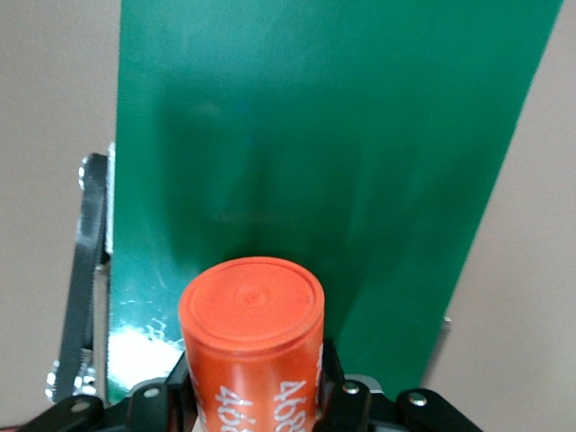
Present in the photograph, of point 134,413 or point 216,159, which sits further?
point 216,159

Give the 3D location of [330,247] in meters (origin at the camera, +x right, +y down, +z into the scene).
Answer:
(0.017, 0.013, 0.152)

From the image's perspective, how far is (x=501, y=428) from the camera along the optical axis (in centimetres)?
28.4

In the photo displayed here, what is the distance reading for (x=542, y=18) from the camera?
0.125 meters

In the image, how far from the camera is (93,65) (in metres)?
0.193

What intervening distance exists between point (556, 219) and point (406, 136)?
0.516 ft

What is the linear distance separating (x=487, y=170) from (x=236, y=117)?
97 millimetres

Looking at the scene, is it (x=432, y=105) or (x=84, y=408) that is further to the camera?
(x=432, y=105)

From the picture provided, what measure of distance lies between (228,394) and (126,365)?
8.8 centimetres

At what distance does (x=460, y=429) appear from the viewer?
9.4 centimetres

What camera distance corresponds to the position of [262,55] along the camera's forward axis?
0.128 metres

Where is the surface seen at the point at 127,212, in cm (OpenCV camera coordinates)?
(-6.4, -0.2, 14.7)

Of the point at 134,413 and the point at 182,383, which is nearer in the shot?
the point at 134,413

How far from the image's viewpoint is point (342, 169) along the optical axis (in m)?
0.142

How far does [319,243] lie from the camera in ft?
0.498

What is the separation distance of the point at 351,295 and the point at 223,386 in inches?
2.83

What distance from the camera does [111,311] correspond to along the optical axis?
0.161 metres
